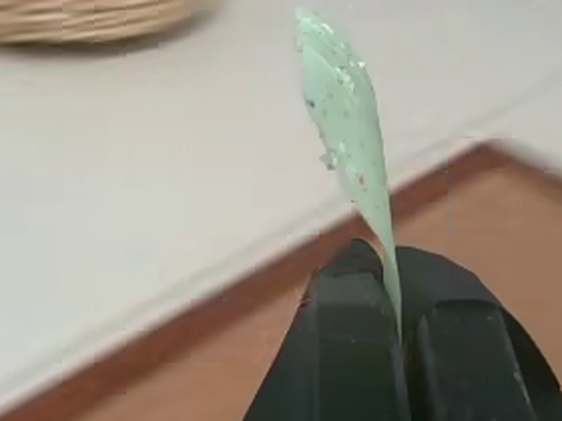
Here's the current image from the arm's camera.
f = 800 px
between the surface at (203, 327) and the surface at (442, 309) which is further from camera -> The more distant is the surface at (203, 327).
What's the distance from my viewpoint to the surface at (151, 279)? I need it in inches. -> Maybe 13.1 inches.
Out of the surface at (448, 313) and the surface at (141, 317), which is closer in? -> The surface at (448, 313) is closest.
Could you estimate how far the surface at (219, 319) is from the camera? I need it in inches. -> The camera is 11.7 inches from the surface at (219, 319).
How far is the surface at (143, 299) from where the picture was taken? I need it in inches. -> I'd say 12.6 inches.
